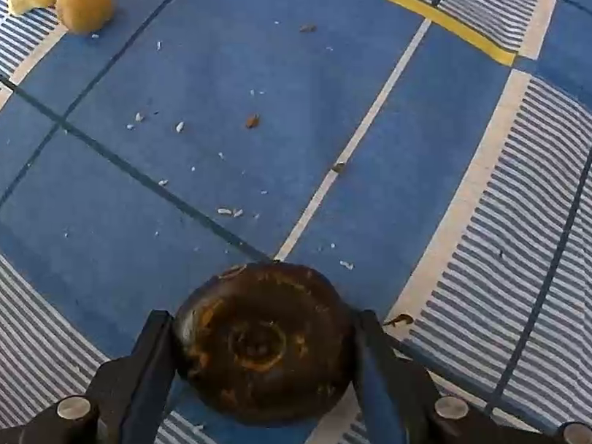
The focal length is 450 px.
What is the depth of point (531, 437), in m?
0.068
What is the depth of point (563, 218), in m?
0.121
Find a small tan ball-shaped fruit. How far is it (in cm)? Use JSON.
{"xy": [85, 9], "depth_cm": 15.4}
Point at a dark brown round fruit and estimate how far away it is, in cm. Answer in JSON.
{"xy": [263, 336], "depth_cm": 10.4}
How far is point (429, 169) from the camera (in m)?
0.132
